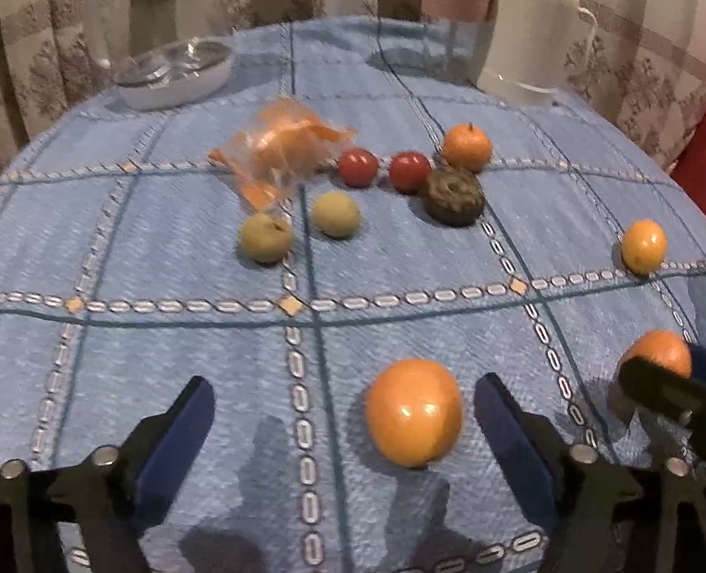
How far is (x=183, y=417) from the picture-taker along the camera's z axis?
87mm

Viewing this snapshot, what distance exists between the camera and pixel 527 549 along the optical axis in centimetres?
10.6

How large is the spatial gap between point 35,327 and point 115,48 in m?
0.379

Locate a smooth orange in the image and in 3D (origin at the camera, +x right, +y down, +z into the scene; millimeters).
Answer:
(414, 411), at (21, 43, 121)

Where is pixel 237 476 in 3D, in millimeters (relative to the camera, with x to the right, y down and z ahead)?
(-44, 75, 125)

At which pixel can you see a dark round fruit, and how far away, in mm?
(454, 196), 220 mm

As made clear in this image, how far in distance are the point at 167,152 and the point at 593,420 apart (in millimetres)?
344

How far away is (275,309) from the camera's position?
0.180 meters

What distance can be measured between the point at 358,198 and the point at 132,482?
0.214 metres

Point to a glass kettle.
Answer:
(168,27)

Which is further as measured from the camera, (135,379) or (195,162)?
(195,162)

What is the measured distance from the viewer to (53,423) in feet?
0.399

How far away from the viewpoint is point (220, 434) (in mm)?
136

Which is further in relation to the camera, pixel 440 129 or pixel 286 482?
pixel 440 129

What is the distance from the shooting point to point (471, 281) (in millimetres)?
201

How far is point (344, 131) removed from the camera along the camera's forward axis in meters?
0.239

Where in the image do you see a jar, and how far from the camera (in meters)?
[459,3], 0.324 meters

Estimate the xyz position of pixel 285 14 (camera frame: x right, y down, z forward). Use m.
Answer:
(-0.108, -0.449, 0.480)

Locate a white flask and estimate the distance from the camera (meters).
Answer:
[537,15], 0.308 meters

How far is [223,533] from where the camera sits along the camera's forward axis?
10.8cm

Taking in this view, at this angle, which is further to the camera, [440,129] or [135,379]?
[440,129]

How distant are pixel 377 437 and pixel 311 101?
1.056 ft
